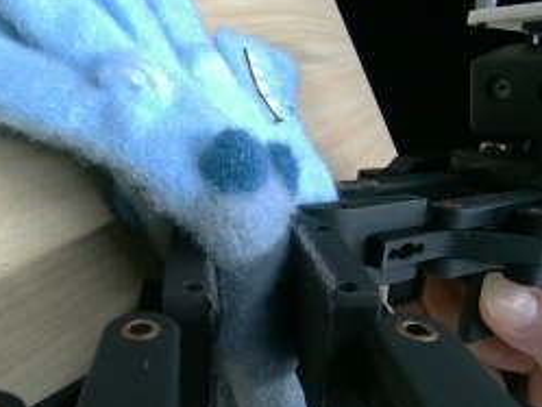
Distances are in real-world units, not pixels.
The distance from point x=342, y=207 to point x=271, y=14 is 16.4cm.
Point x=336, y=362 appears at a camera distance of 7.1cm.
Of point x=308, y=125 and point x=403, y=181, nearest the camera position is point x=403, y=181.
